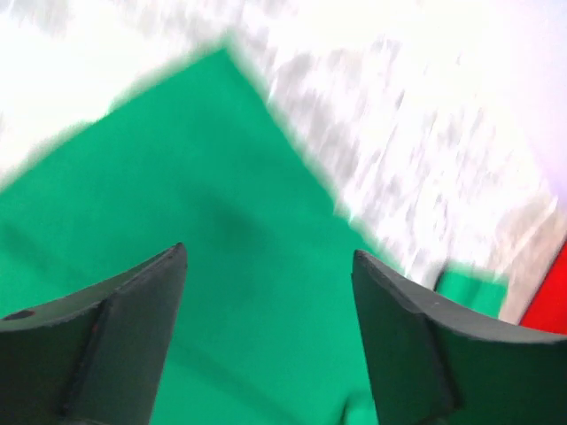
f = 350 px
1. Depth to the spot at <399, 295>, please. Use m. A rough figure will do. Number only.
0.09
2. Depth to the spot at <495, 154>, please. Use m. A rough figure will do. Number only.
0.42
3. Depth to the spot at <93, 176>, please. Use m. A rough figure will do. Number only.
0.23
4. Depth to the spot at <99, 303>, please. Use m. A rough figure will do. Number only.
0.08
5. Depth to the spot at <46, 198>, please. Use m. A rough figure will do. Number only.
0.22
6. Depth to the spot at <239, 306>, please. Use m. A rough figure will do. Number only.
0.30
